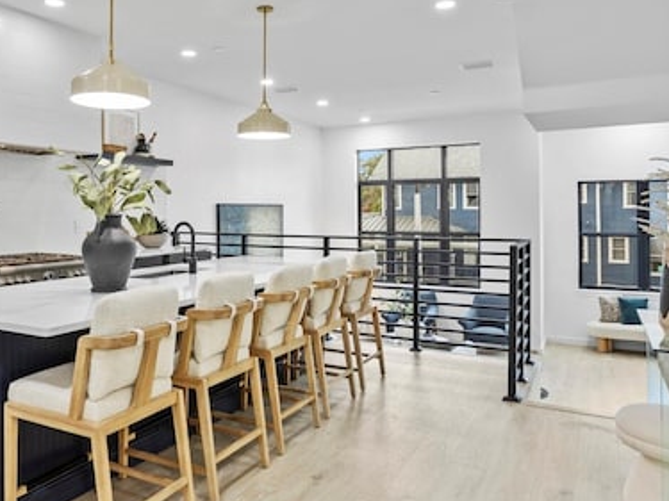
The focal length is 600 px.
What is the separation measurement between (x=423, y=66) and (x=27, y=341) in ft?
15.8

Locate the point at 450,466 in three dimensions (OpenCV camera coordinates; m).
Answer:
(0.55, 1.06, 3.18)

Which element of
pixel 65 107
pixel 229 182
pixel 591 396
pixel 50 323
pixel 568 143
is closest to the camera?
pixel 50 323

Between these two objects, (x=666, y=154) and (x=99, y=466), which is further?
(x=666, y=154)

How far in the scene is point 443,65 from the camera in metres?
6.03

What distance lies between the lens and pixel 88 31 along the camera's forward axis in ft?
14.9

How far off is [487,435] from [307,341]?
112 cm

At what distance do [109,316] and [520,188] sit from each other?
303 inches

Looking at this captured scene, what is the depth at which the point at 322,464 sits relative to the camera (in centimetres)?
309

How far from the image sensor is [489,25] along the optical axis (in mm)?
4789

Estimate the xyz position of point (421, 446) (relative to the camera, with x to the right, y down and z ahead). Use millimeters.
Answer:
(445, 1041, 3403)

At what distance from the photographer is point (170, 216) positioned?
6382 mm

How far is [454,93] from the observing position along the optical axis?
293 inches

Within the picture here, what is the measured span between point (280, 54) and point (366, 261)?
2231 mm

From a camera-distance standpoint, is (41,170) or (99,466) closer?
(99,466)

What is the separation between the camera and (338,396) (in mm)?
4197

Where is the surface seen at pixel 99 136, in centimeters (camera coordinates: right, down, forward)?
(-200, -97, 487)

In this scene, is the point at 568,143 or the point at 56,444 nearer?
the point at 56,444

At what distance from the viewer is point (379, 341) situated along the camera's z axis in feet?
15.4

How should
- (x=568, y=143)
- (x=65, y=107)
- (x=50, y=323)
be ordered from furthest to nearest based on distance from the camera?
1. (x=568, y=143)
2. (x=65, y=107)
3. (x=50, y=323)

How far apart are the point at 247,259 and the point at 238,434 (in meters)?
1.86

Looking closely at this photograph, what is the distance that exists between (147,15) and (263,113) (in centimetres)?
115

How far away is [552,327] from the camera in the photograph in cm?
896
